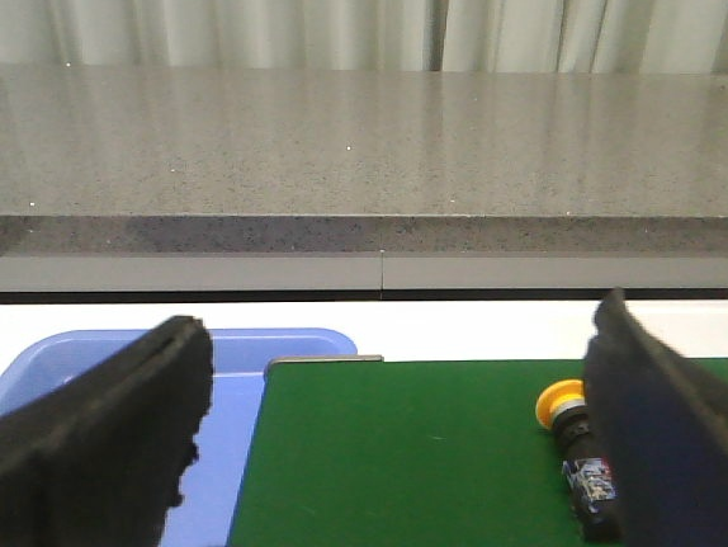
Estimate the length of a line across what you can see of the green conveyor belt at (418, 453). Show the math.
Real size ≈ 17.2 cm
Edge pixels: (251, 453), (556, 453)
Apparent size = 556 − 251 = 305 px
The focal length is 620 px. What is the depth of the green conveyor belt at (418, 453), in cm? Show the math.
Depth = focal length × real size / apparent size = 620 × 17.2 / 305 = 35.0 cm
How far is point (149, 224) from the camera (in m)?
0.572
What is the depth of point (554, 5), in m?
1.071
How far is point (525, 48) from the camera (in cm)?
110.9
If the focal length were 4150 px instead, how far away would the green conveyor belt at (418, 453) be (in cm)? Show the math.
Depth = focal length × real size / apparent size = 4150 × 17.2 / 305 = 234.0 cm
